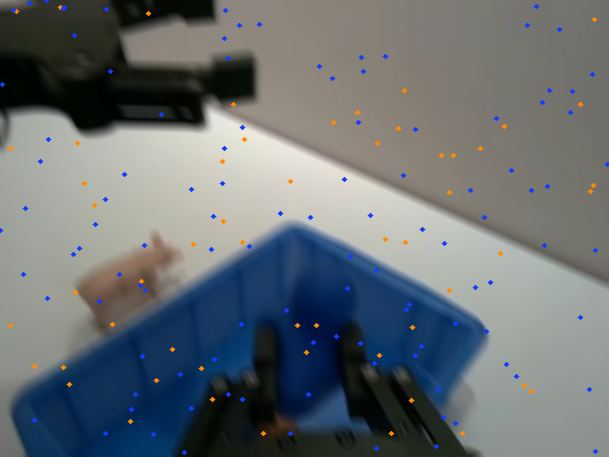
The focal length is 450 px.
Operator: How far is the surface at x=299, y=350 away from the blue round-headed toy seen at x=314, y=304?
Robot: Roughly 1.8 centimeters
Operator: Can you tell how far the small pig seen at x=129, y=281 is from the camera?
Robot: Roughly 35.9 centimeters
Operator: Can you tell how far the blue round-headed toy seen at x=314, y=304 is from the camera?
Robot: Roughly 16.1 centimeters
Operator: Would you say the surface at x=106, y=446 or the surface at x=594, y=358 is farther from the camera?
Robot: The surface at x=594, y=358
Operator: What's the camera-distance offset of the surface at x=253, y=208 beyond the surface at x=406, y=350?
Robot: Roughly 17.6 centimeters
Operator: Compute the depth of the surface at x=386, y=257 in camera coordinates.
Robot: Roughly 46.6 centimeters
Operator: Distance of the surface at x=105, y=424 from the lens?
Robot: Roughly 28.6 centimeters
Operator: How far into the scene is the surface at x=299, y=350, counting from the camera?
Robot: Roughly 16.1 centimeters
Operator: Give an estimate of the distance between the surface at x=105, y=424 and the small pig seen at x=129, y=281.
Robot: Roughly 11.3 centimeters
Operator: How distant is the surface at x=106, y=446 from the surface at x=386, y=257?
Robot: Roughly 30.2 centimeters
